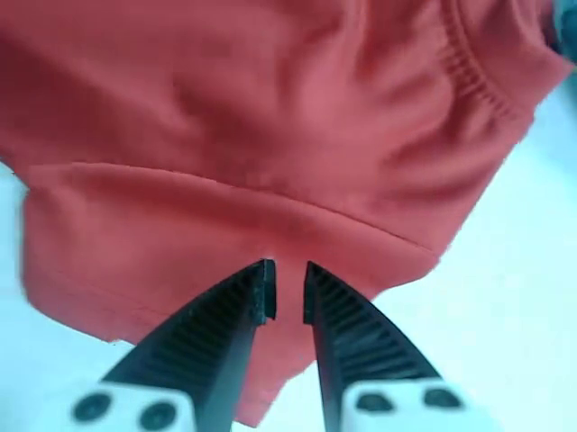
The distance from the camera to the red shirt at (x=226, y=118) is 5.6 inches.
Seen from the camera, the spot at pixel (x=266, y=337) lies at a depth of 6.4 inches.
The depth of the spot at pixel (x=379, y=130) is 5.8 inches.
The camera sees the spot at pixel (x=125, y=58) at a depth of 5.3 inches.
In this image, the depth of the spot at pixel (x=95, y=223) is roughly 5.8 inches.
Taking depth into account, the red shirt at (x=226, y=118) and the spot at pixel (x=509, y=80) are 3.9 inches apart.
Looking at the spot at pixel (x=266, y=37) and the spot at pixel (x=91, y=344), the one further back is the spot at pixel (x=91, y=344).
As the crow flies, the spot at pixel (x=379, y=130) to the spot at pixel (x=91, y=344) is 5.3 inches.
